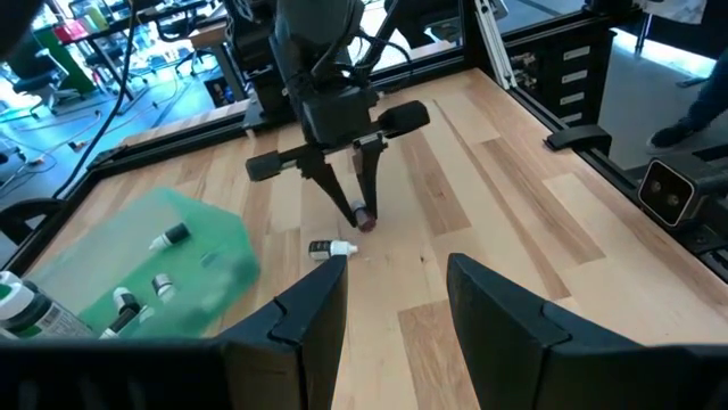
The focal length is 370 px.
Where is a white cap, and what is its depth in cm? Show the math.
Pixel: (18, 302)
Edges: (17, 284), (17, 313)
Size in the image = 313 - 284 = 29 px
Physical size ~ 2.4 cm
Distance from the camera = focal length * physical size / size in the image = 370 * 2.4 / 29 = 30.6 cm
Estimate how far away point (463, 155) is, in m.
0.457
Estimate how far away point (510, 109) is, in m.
0.509
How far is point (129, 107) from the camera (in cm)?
378.2
